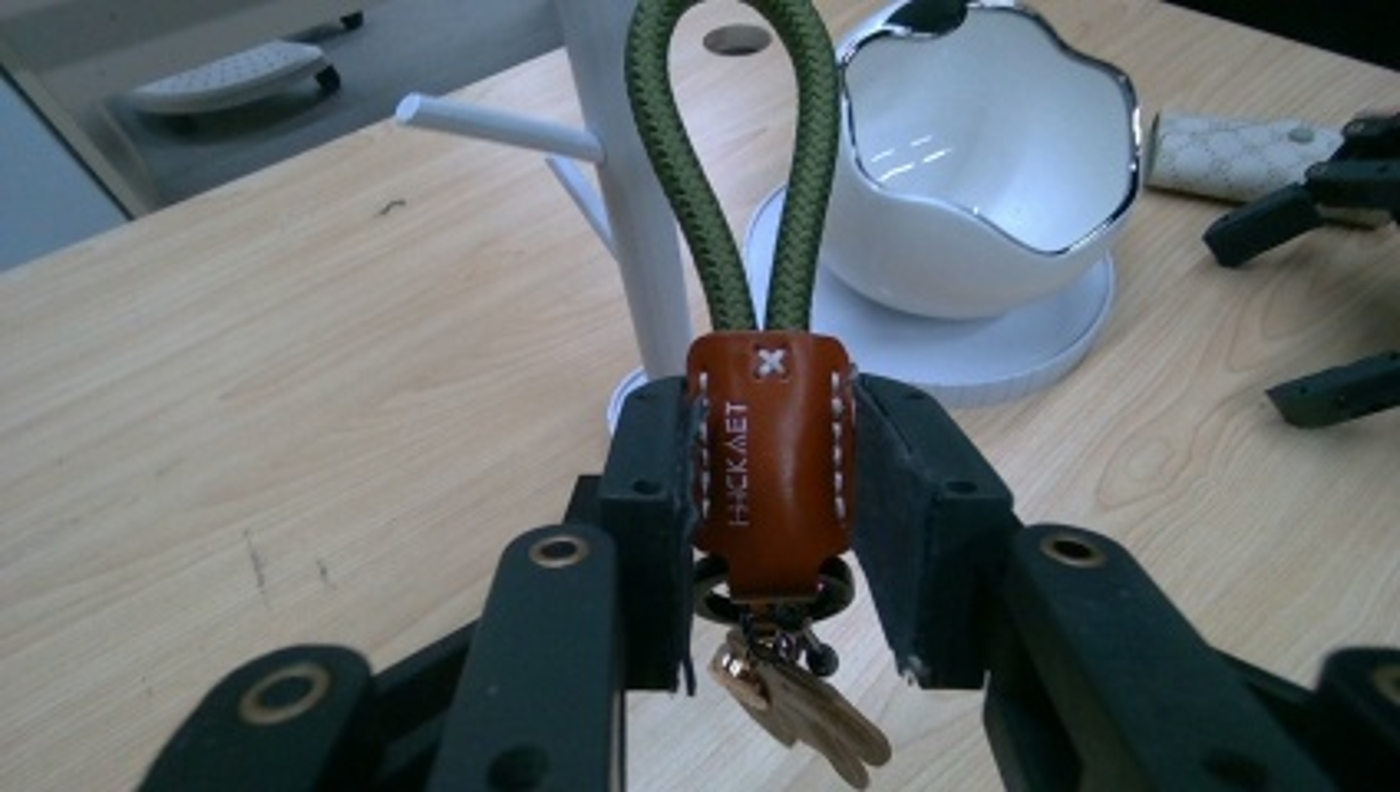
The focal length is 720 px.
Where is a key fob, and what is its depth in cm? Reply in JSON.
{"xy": [767, 463], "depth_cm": 8.9}
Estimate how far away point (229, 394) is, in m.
0.328
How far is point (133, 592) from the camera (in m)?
0.268
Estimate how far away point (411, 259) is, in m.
0.380
